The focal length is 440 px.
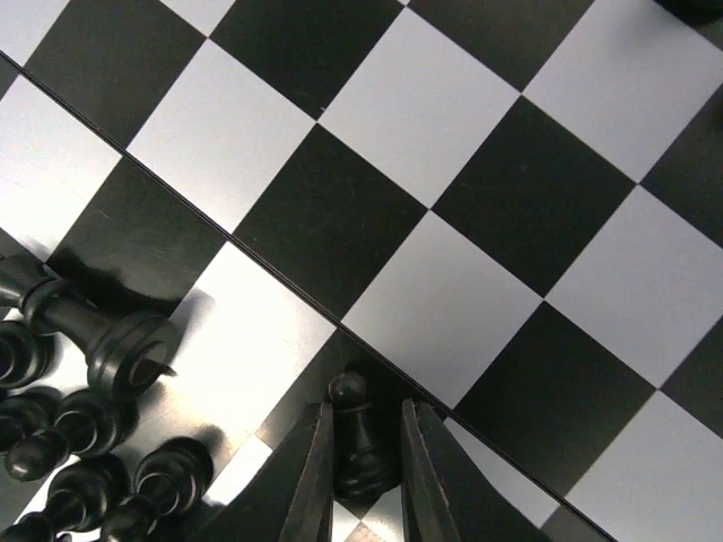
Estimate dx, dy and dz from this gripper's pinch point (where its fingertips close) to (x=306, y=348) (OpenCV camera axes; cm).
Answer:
(-1.3, -1.7, 0.4)

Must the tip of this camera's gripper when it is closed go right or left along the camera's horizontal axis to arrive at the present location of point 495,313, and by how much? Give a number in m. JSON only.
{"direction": "right", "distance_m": 0.028}

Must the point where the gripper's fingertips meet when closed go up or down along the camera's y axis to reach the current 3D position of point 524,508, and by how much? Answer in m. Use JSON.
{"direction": "down", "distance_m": 0.019}

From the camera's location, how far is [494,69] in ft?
0.310

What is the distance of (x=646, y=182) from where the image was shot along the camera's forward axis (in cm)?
9.3

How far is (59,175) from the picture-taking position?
0.334 ft

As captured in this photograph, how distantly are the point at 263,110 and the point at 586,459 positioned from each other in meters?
0.105

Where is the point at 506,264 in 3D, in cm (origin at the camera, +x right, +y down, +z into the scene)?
(3.2, -0.1, 9.6)

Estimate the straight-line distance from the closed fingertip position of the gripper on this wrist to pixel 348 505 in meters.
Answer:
0.020

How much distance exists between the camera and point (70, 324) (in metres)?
0.090

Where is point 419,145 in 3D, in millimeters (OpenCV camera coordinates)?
(13, -27, 96)

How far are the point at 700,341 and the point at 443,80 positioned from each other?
0.079 metres

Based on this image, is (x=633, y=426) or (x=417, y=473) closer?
(x=417, y=473)

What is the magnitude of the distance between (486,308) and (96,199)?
92 mm

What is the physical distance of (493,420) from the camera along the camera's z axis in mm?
97

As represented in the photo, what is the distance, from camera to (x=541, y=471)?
0.097 meters

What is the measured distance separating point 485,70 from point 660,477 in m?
0.096

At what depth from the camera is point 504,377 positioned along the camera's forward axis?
9.7 centimetres

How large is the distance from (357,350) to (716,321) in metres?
0.077

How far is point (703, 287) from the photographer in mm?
93

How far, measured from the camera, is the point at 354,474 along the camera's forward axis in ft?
0.296

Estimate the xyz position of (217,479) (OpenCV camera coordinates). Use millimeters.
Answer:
(-33, 48, 101)

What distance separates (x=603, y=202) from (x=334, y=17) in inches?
2.80

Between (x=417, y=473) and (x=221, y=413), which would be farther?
(x=221, y=413)
